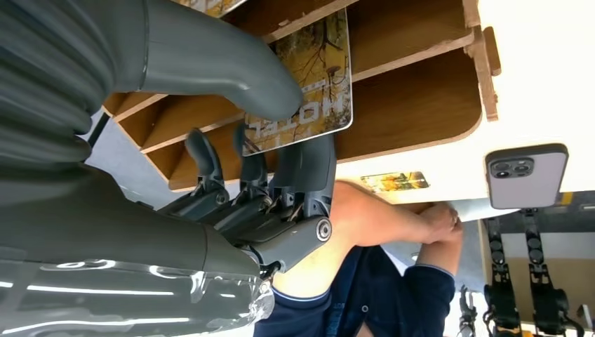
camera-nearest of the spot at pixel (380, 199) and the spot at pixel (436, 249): the spot at pixel (380, 199)
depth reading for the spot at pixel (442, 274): 77 centimetres
